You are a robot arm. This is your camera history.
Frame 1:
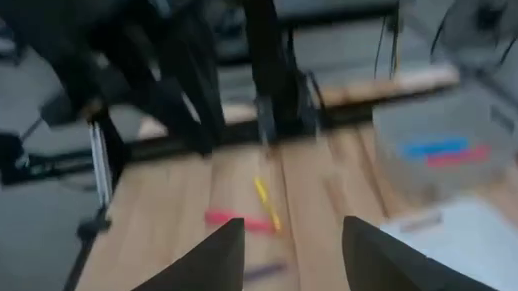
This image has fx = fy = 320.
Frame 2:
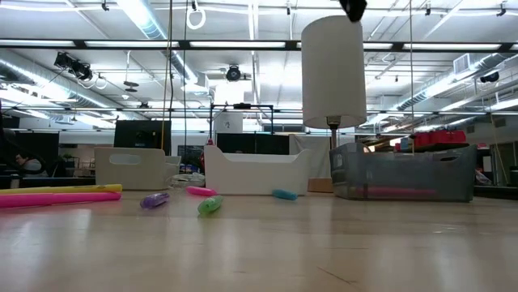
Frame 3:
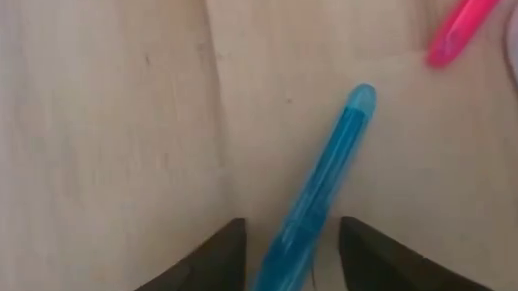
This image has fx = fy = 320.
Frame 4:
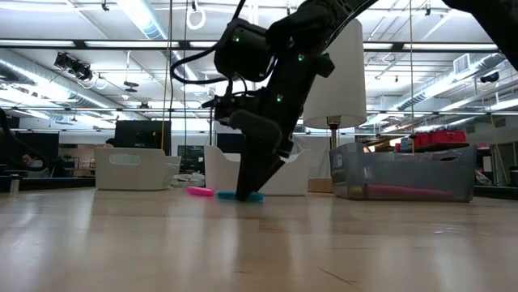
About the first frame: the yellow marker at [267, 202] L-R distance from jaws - 7mm to the left
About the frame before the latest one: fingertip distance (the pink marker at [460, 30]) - 86mm
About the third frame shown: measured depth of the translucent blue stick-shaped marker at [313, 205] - 106mm
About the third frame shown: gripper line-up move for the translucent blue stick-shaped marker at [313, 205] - 5mm to the right, 9mm up
